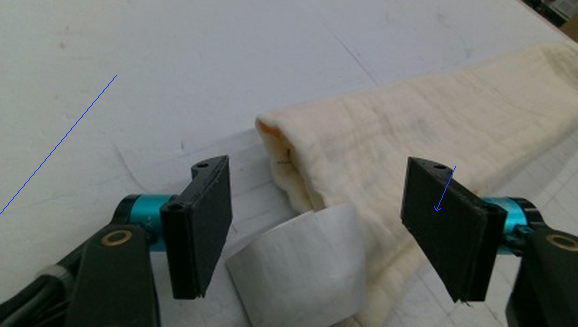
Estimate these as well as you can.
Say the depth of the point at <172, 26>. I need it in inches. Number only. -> 6.3
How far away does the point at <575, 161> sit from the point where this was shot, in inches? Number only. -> 8.1
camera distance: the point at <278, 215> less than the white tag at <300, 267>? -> no
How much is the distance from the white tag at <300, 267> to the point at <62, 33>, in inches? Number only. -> 5.9
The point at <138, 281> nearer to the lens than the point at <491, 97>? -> yes
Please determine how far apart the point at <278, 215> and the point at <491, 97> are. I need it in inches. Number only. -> 5.9
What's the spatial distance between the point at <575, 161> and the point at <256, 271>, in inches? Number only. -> 9.5
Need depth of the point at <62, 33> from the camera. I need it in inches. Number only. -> 5.3
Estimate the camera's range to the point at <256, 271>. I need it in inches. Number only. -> 3.7
